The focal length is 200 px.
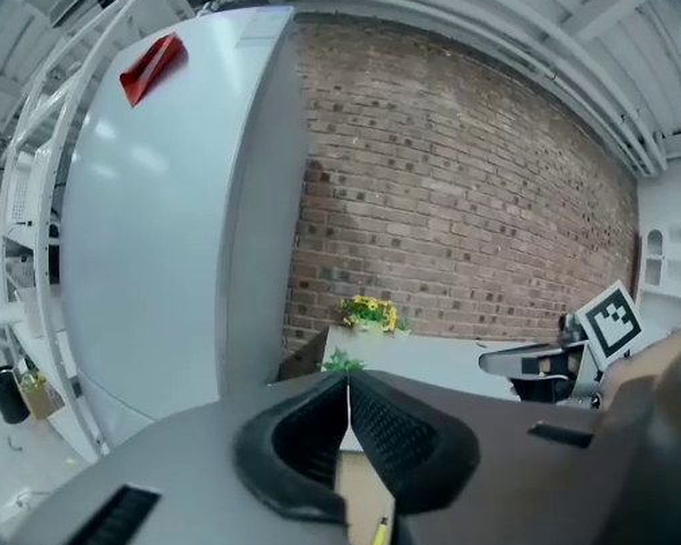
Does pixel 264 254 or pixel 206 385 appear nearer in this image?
pixel 206 385

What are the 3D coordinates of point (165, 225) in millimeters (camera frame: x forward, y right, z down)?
(245, -261, -69)

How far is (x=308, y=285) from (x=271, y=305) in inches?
11.72

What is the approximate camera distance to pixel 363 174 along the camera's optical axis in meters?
0.826

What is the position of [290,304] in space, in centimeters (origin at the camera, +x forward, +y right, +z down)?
(88.0, -22.0, 14.0)

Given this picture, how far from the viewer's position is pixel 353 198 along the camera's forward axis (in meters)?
0.837

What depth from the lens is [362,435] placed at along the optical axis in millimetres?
93

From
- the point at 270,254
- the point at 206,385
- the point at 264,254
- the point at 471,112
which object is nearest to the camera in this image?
the point at 206,385

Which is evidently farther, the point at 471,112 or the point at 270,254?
the point at 471,112

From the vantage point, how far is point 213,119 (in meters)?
0.232

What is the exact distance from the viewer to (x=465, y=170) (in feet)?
2.711

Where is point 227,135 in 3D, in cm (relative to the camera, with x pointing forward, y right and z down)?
(23.7, -16.2, -19.6)

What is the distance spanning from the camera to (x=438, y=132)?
80.5cm

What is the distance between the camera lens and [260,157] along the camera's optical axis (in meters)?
0.339

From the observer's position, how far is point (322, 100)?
0.782 meters

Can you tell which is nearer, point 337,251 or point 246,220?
point 246,220

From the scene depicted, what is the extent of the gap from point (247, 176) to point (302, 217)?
541mm

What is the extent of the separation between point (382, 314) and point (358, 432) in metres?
0.693

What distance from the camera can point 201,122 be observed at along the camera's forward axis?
231mm

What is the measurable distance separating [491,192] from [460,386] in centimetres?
90.3

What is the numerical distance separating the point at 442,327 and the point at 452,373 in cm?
34.2

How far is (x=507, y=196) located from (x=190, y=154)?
1.262 metres

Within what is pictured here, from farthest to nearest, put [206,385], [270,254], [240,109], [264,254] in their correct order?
[270,254], [264,254], [206,385], [240,109]
